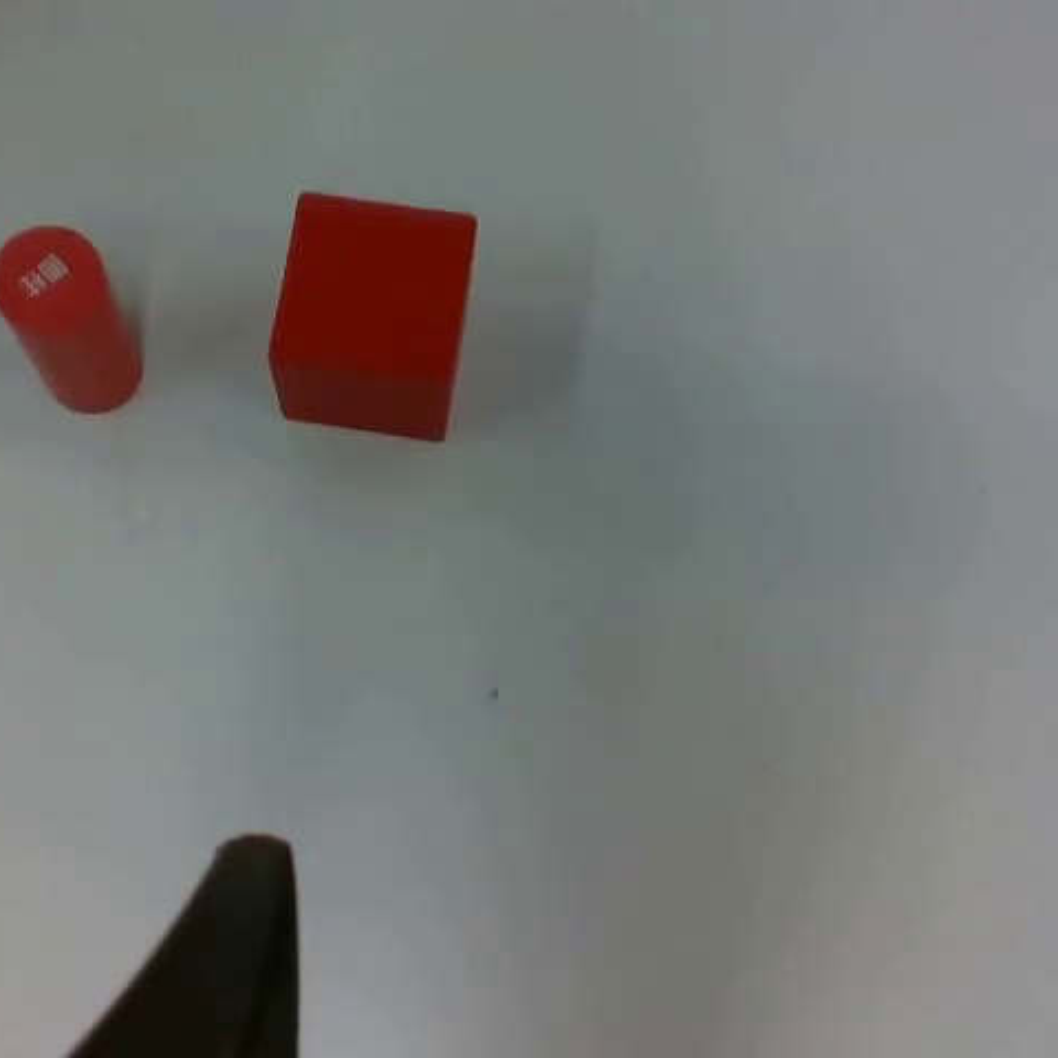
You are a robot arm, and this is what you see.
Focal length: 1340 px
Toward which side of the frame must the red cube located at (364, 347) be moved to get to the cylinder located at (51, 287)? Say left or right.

Left.

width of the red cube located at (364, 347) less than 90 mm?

Yes.

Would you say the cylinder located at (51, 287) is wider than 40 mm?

No.

